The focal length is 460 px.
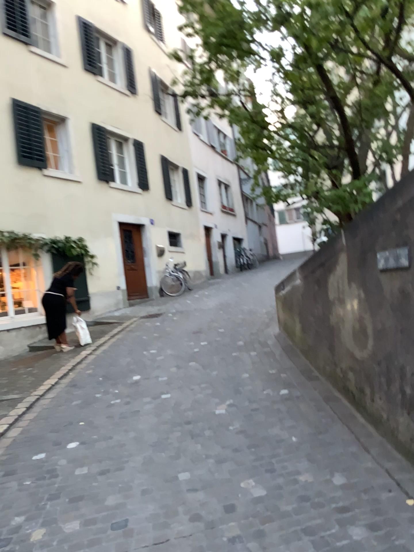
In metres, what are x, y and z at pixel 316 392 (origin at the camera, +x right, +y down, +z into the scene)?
(0.99, 1.10, 4.08)

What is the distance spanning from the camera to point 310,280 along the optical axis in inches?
188

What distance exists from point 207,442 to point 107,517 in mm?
1017

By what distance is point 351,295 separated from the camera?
11.8 ft

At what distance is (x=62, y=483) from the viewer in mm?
3170

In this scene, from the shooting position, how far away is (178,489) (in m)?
2.85

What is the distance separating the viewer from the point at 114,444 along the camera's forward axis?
12.1ft

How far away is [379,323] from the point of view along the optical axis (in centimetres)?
308

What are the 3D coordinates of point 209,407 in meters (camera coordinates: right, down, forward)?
(0.03, 1.25, 4.16)

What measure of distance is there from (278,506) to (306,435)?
0.88 meters

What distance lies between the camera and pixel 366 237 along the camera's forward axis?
10.4 ft

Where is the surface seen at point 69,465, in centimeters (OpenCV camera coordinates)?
(-103, 147, 342)

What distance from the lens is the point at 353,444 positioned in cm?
308

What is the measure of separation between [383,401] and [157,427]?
1.87 m

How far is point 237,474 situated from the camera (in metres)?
2.94
